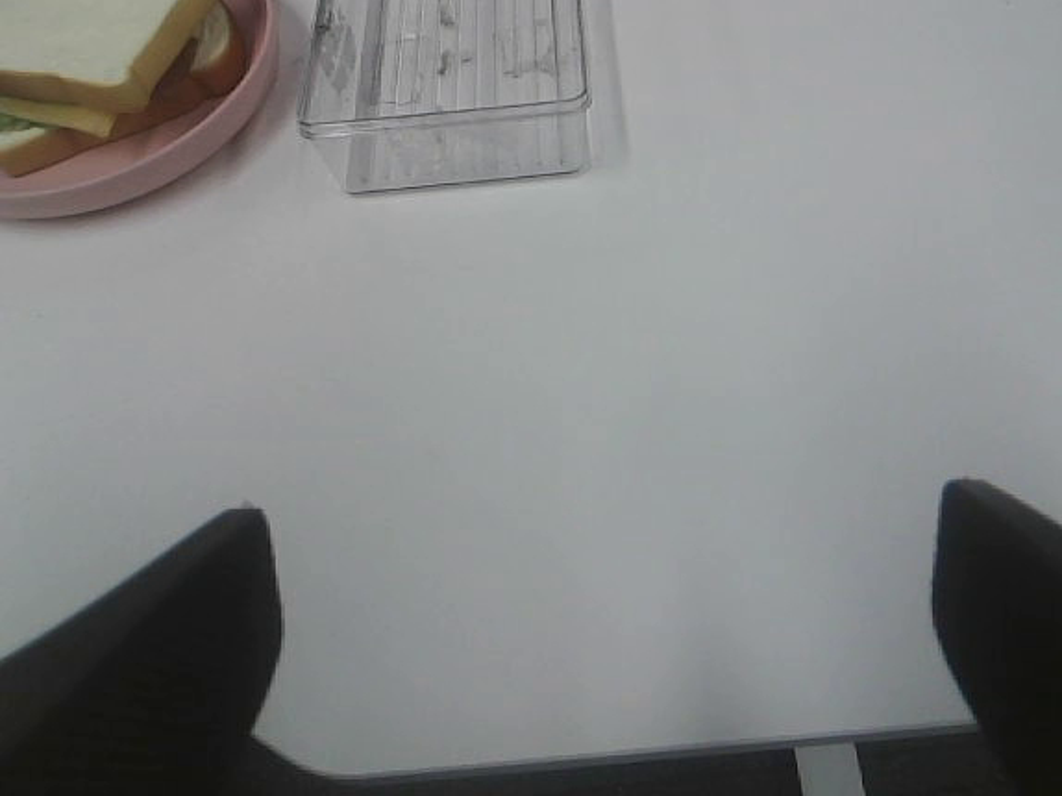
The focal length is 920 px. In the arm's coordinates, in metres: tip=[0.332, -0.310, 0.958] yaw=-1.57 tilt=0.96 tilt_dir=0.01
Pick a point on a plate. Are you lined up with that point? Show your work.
Plate: pixel (130, 167)
Spot straight below the gripper: below the picture
Offset right in the picture ~ -0.213 m
Offset up in the picture ~ 0.264 m
Picture right, in the arm's axes = (cos(yaw), sin(yaw)) = (cos(-1.57), sin(-1.57)) = (0.001, -1.000)
Picture up, in the arm's axes = (-sin(yaw), cos(yaw)) = (1.000, 0.001)
Move = offset right * picture right + offset up * picture up = -0.213 * (0.001, -1.000) + 0.264 * (1.000, 0.001) = (0.264, 0.213) m
Target = tip + move = (0.332, -0.310) + (0.264, 0.213) = (0.596, -0.097) m
Distance to move = sqrt(0.264**2 + 0.213**2) = 0.339 m
Lined up (within 0.02 m)? 0.339 >= 0.02, so no
